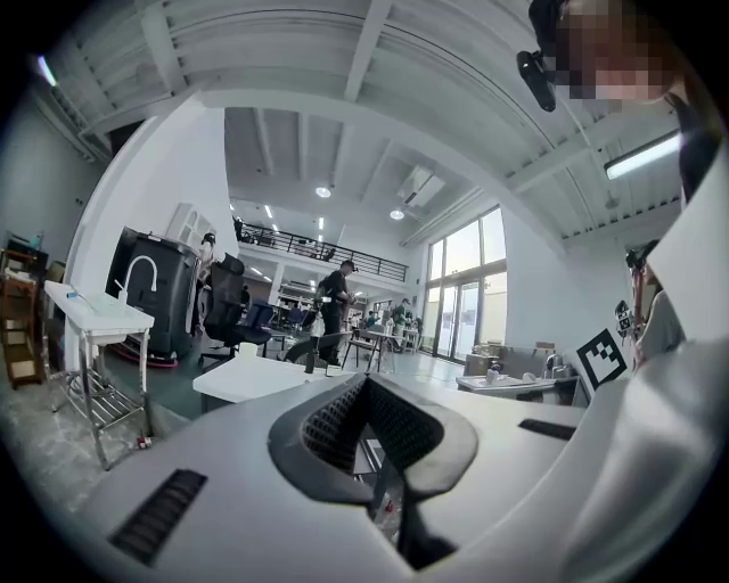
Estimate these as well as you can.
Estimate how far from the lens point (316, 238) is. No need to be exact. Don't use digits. Twenty-three feet.
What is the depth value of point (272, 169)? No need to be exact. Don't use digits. Eighteen feet.
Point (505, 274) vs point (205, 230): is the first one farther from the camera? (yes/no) Yes.
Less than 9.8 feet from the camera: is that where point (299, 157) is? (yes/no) No.
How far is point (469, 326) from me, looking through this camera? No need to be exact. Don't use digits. Fourteen feet.
